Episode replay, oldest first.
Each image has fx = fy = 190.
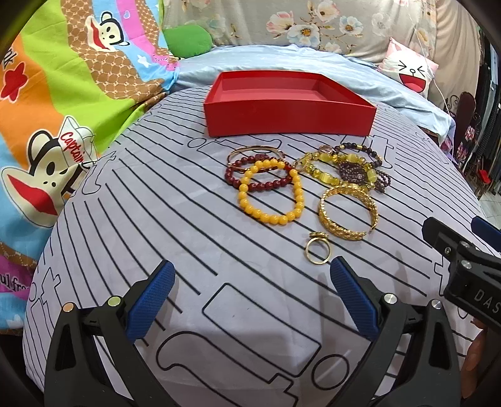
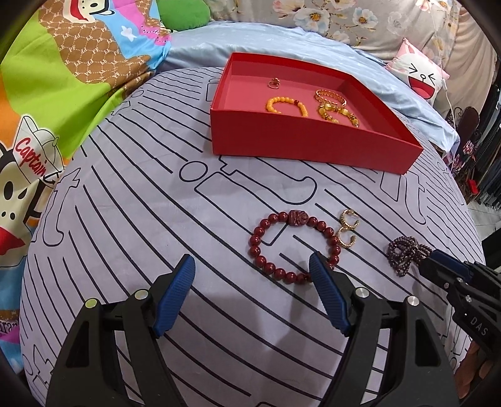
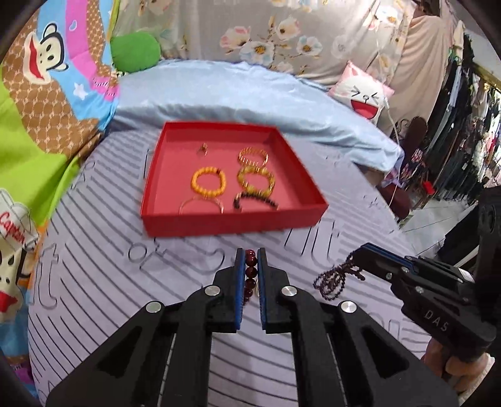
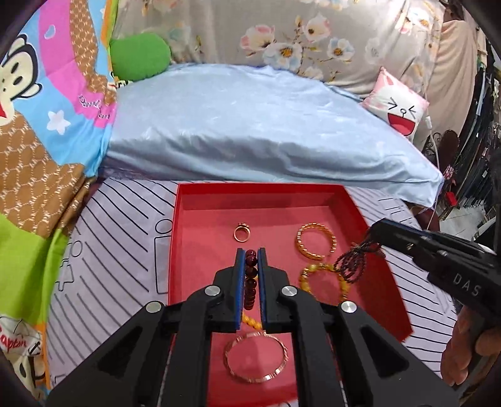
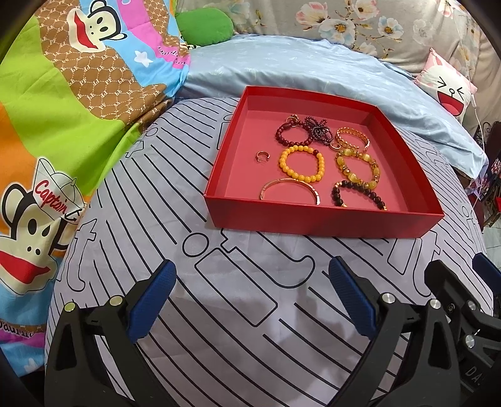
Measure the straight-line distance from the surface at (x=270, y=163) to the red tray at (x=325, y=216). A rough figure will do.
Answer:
Roughly 4 inches.
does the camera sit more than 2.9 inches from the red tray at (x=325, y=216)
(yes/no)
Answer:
yes
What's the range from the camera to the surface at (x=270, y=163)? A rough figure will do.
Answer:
Depth: 9 inches.
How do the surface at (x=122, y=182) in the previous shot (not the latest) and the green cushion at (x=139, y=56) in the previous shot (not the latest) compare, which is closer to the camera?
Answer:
The surface at (x=122, y=182) in the previous shot (not the latest) is closer to the camera.
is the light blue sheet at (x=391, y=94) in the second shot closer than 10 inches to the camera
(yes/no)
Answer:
no
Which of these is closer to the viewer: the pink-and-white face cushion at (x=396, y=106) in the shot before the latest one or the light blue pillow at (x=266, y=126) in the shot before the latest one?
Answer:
The light blue pillow, by the look of it.
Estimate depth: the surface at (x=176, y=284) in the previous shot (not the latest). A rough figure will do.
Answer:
About 6 inches.
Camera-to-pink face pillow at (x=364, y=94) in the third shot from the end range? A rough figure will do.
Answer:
Approximately 36 inches.
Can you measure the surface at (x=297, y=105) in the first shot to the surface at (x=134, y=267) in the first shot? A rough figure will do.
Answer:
10 inches
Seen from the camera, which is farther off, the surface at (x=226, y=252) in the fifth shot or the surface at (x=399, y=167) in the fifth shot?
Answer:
The more distant is the surface at (x=399, y=167) in the fifth shot.
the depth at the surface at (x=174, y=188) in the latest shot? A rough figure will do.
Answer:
Somewhere near 8 inches.
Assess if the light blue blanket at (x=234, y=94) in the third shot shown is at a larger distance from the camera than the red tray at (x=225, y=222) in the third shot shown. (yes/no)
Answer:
yes
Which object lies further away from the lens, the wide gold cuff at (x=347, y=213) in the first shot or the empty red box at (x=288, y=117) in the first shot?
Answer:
My answer is the empty red box.
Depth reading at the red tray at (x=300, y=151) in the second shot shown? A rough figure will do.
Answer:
Maybe 7 inches.
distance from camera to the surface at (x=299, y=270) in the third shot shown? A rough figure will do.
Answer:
Close to 9 inches.
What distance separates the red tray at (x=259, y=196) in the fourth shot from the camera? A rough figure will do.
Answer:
The depth is 10 inches.
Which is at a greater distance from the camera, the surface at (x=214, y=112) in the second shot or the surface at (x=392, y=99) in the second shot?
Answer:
The surface at (x=392, y=99) in the second shot is farther.
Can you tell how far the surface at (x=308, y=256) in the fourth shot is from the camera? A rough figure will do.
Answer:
Estimated at 9 inches.
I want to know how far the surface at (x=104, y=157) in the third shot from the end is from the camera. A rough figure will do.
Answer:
I'd estimate 12 inches.
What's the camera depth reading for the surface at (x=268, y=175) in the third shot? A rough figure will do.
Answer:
Close to 14 inches.
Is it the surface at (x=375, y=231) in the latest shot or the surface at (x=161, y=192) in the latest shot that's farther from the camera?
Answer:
The surface at (x=161, y=192) in the latest shot.
